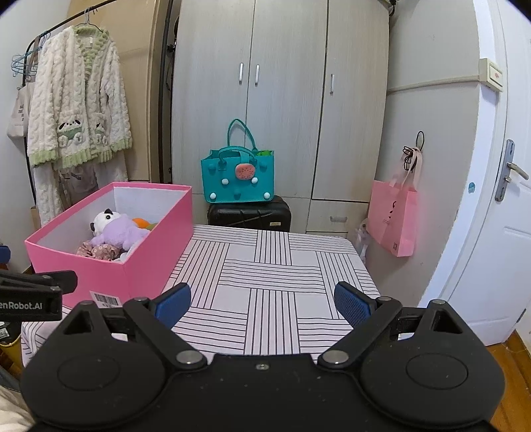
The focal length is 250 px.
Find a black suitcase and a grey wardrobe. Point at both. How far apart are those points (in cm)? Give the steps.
Black suitcase: pixel (249, 214), depth ≈ 103.3 cm
Grey wardrobe: pixel (282, 83), depth ≈ 99.6 cm
Gap in the image plane ≈ 62.9 cm
Depth gap = 103.3 - 99.6 = 3.7 cm
Distance = √(gap in the image plane² + depth gap²) = √(62.9² + 3.7²) = 63.0 cm
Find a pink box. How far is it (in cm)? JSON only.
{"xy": [146, 253], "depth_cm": 29.9}
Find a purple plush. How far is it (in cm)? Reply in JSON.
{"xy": [121, 234], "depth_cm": 37.2}
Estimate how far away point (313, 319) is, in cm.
34.5
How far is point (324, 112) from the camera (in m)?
1.07
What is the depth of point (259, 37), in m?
0.88
